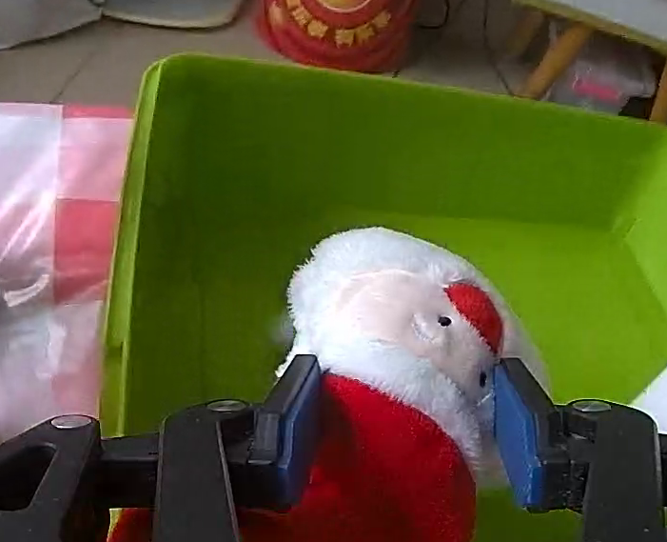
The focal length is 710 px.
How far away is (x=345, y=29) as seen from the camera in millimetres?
984

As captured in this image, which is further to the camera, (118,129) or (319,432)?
(118,129)

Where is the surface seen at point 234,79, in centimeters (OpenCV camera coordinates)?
(-3.9, -7.4, 26.9)

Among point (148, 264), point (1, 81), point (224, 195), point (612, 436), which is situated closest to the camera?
point (612, 436)

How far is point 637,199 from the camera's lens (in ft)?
1.11

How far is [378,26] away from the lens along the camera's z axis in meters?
0.99

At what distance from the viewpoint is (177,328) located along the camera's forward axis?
250 millimetres

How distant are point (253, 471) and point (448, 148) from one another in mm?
226

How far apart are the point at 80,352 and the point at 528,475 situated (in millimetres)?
178

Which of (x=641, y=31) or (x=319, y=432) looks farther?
(x=641, y=31)

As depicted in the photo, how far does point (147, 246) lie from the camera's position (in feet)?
0.66

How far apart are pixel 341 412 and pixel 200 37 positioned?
1.00 metres

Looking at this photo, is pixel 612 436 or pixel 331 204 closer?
pixel 612 436

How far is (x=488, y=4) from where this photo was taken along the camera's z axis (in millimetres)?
1112

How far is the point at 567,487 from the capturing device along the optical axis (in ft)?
0.34

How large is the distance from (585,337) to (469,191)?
0.09m

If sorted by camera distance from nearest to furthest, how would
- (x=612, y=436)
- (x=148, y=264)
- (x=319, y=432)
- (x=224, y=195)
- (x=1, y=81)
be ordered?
(x=612, y=436) < (x=319, y=432) < (x=148, y=264) < (x=224, y=195) < (x=1, y=81)

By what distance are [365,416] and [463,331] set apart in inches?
1.21

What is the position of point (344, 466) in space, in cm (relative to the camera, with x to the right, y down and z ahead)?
(0.2, 3.8, 13.5)

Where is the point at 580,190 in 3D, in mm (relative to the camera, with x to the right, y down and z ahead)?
(121, -39, 334)

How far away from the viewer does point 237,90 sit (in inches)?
10.70

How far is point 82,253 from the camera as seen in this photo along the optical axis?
269 millimetres
